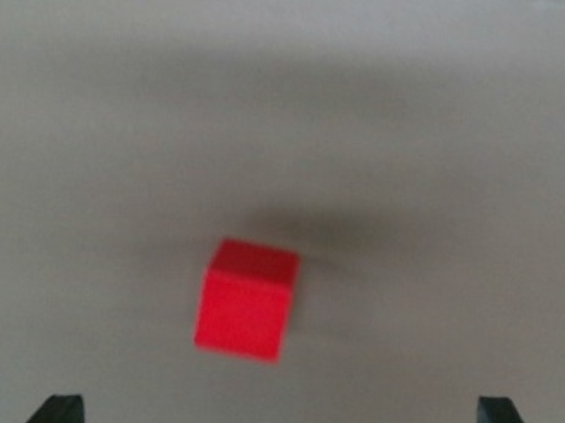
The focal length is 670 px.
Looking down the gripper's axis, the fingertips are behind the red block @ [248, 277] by 8.2 inches.
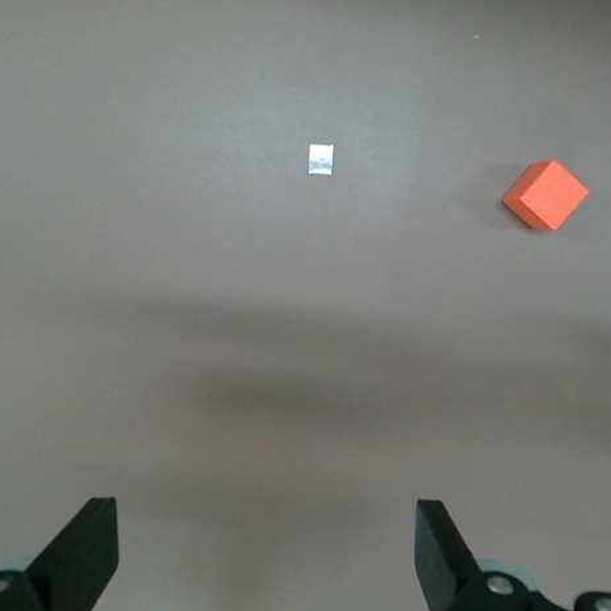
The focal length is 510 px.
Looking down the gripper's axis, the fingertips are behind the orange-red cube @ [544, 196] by 13.3 inches.
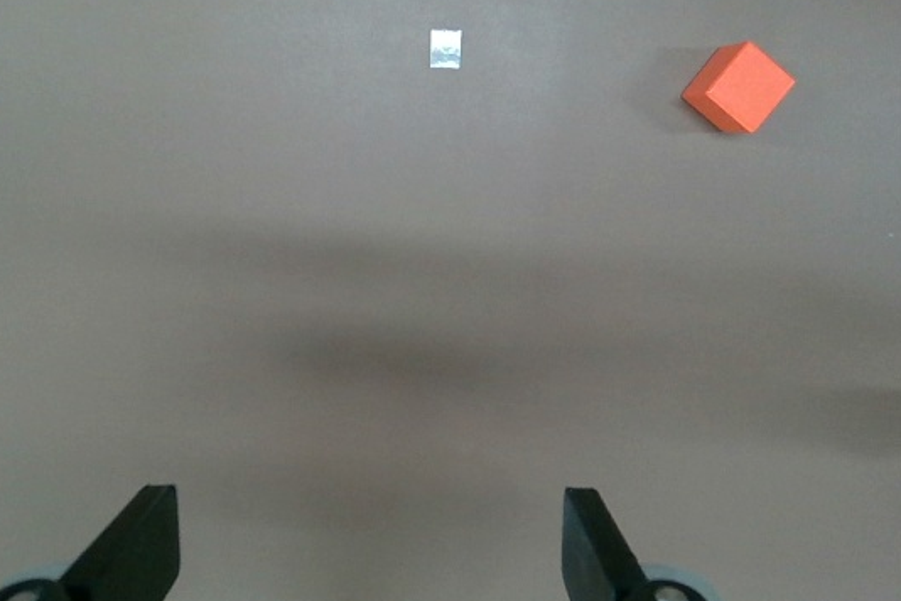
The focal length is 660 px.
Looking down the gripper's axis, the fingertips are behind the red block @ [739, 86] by 13.2 inches.
